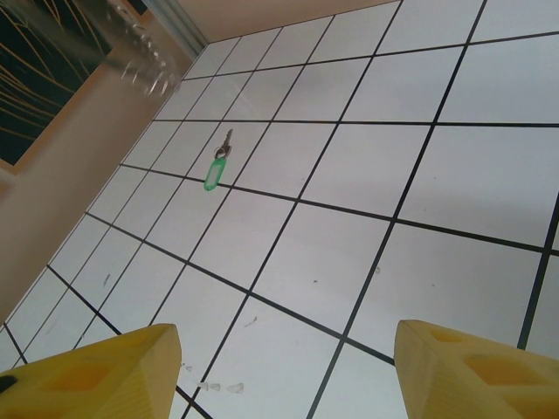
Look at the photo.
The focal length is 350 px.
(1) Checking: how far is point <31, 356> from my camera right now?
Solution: Roughly 17.2in.
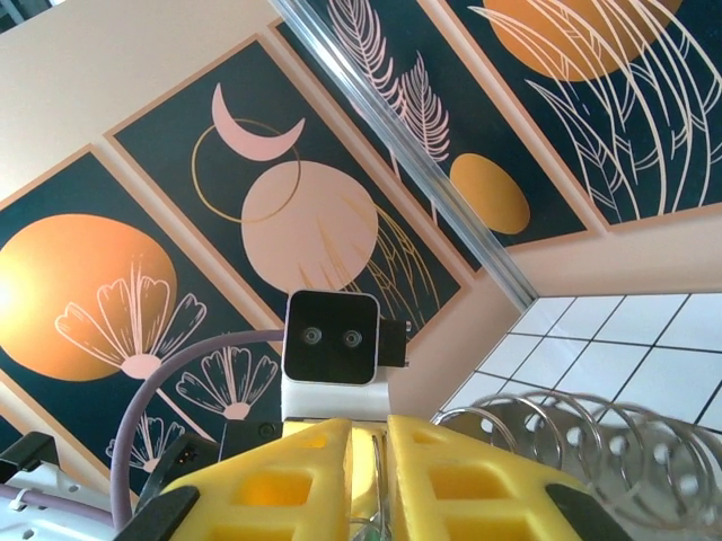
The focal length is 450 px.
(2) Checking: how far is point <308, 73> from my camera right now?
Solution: Roughly 32.7in.
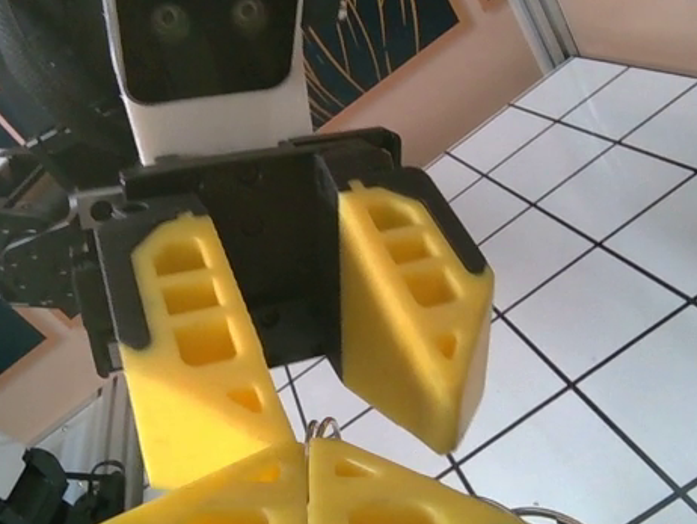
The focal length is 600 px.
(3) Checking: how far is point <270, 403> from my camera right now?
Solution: Roughly 4.1in.
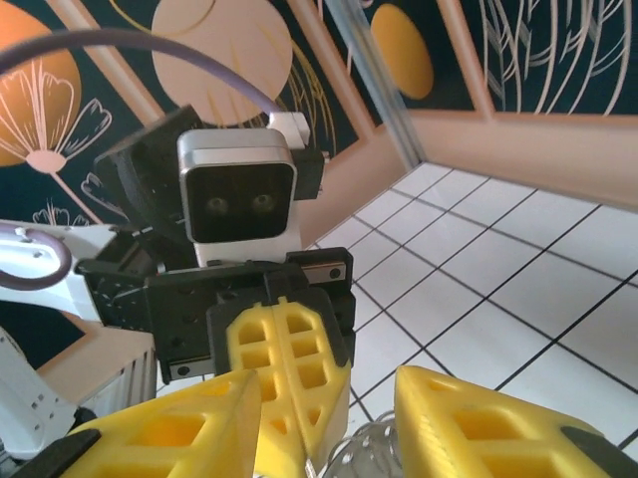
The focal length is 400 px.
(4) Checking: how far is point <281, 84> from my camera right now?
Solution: Roughly 30.4in.
